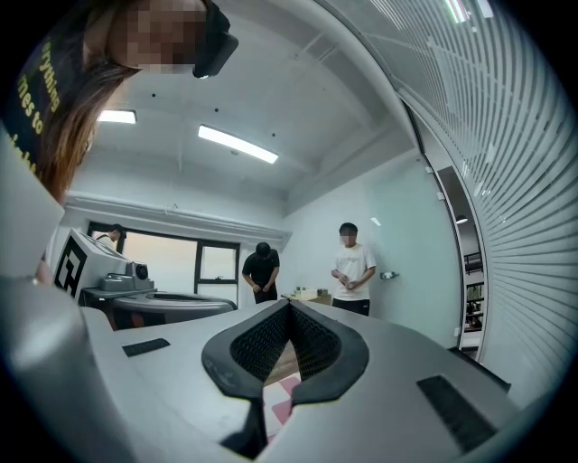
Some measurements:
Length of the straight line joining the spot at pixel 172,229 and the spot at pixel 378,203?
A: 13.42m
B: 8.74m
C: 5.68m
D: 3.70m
D
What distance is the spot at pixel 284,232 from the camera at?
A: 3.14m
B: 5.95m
A
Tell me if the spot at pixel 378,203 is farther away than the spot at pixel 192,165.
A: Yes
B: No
B
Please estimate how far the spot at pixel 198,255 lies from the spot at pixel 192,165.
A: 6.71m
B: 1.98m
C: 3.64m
B
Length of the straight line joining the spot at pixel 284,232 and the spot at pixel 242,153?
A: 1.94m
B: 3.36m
A
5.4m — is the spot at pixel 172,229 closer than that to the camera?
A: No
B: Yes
B
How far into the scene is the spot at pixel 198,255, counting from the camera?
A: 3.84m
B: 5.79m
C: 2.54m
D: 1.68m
C
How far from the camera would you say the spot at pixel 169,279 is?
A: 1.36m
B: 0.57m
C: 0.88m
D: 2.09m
D
